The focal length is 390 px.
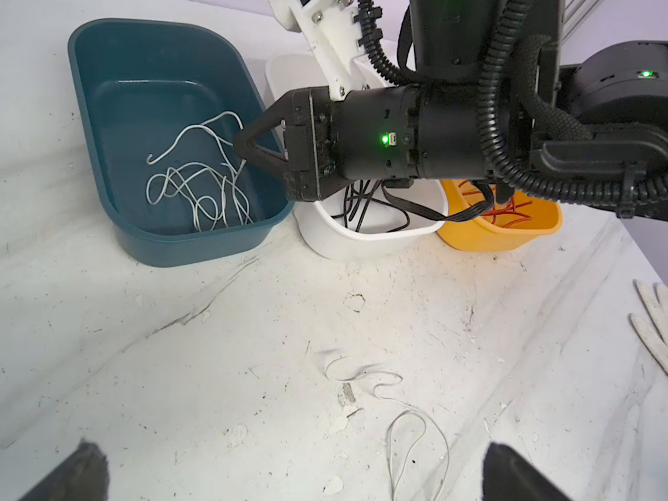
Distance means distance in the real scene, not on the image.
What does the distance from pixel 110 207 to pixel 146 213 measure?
0.252 feet

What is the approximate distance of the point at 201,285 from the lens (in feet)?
1.13

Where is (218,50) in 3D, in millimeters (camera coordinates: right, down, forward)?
(-127, -204, 419)

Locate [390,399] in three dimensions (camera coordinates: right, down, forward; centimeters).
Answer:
(4.9, 12.6, 37.0)

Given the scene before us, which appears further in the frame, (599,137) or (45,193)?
(45,193)

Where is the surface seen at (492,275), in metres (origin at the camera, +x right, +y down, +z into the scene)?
(0.192, 0.028, 0.510)

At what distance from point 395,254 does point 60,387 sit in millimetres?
336

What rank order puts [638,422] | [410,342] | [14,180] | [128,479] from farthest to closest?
[638,422], [410,342], [14,180], [128,479]

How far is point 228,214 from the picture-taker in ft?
1.26

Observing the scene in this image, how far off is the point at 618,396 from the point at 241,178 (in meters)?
0.49

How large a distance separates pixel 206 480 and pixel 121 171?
26.1cm

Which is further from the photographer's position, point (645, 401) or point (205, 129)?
point (645, 401)

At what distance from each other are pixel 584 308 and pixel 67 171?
0.62m

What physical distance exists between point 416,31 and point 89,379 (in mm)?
302

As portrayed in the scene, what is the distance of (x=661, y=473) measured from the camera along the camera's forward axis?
18.33 inches

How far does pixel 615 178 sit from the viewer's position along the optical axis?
189 millimetres

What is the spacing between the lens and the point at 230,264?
14.42 inches

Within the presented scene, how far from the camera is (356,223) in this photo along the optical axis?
0.45 metres

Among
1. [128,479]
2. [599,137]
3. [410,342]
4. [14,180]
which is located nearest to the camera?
[599,137]

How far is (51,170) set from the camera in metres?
0.34

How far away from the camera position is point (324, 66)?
0.866 ft

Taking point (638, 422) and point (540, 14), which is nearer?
point (540, 14)

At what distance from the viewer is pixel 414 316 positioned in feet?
1.40
